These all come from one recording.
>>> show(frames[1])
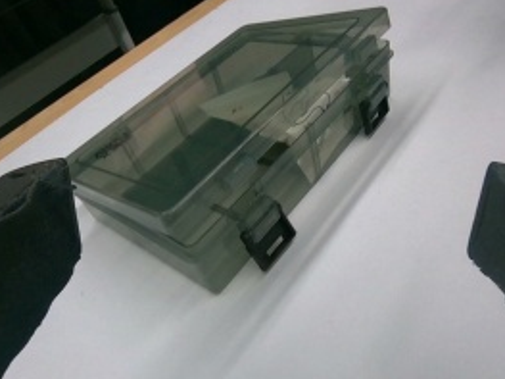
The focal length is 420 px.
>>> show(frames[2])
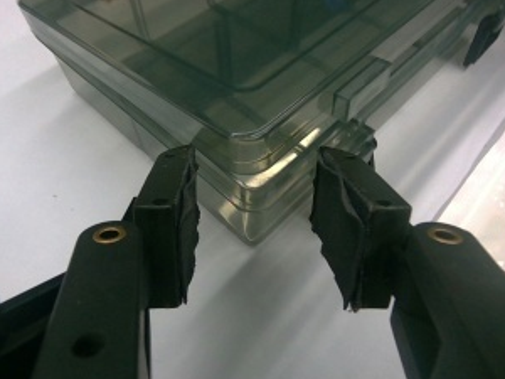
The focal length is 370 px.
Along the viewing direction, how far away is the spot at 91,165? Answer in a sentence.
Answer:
Seen from the camera, the spot at 91,165 lies at a depth of 15.5 cm.
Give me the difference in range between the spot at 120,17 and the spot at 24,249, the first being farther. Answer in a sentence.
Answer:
Along the viewing axis, the spot at 120,17 lies beyond the spot at 24,249 by 4.3 cm.
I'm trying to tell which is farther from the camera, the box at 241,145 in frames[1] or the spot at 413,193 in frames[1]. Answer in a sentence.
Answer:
Of the box at 241,145 in frames[1] and the spot at 413,193 in frames[1], the one farther from the camera is the spot at 413,193 in frames[1].
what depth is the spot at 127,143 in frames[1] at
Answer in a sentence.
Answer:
Measured from the camera, the spot at 127,143 in frames[1] is 29.3 cm away.
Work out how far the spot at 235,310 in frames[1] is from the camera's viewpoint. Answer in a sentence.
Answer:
The spot at 235,310 in frames[1] has a depth from the camera of 20.5 cm.
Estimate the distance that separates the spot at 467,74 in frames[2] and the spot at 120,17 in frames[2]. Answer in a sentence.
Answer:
A straight line from the spot at 467,74 in frames[2] to the spot at 120,17 in frames[2] would be 17.3 cm long.
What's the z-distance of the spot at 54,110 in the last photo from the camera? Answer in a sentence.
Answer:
The spot at 54,110 in the last photo has a depth from the camera of 17.4 cm.
